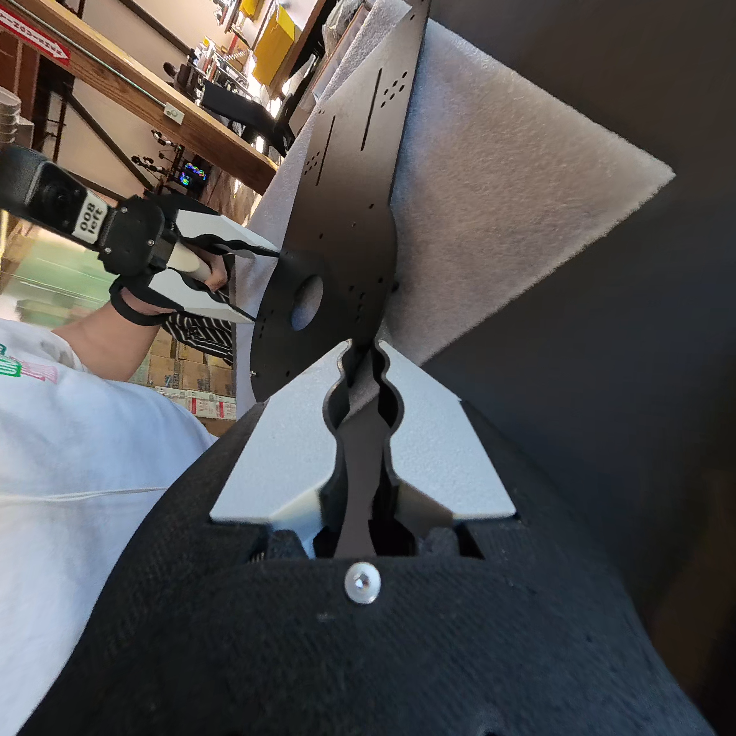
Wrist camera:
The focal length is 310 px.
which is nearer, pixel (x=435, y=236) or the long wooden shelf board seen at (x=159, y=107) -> I'd say pixel (x=435, y=236).
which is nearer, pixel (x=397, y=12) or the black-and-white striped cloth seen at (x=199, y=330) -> I'd say pixel (x=397, y=12).
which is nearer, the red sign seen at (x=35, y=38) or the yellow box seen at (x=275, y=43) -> I'd say the yellow box.
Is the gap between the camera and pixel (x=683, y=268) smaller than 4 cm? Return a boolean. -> False
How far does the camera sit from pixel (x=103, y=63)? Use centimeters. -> Close to 216.7 cm.
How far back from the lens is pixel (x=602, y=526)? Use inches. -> It's roughly 3.3 in from the lens.
